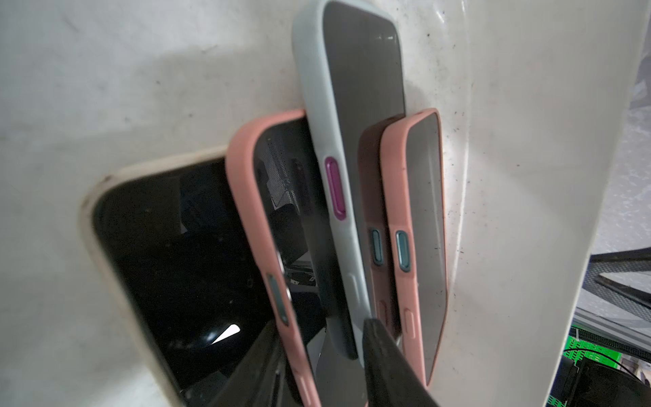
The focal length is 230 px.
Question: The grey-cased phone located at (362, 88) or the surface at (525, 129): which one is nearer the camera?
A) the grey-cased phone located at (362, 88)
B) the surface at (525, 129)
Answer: A) the grey-cased phone located at (362, 88)

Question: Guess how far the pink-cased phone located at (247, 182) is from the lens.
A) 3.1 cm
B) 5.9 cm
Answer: B) 5.9 cm

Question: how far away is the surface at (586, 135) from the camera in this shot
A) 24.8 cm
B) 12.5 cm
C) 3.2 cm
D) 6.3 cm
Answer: B) 12.5 cm

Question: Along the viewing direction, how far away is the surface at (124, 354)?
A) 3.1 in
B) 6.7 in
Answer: A) 3.1 in

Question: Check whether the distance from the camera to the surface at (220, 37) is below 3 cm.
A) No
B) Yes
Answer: A) No

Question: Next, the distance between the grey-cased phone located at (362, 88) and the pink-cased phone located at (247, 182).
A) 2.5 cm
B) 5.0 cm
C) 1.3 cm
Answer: B) 5.0 cm

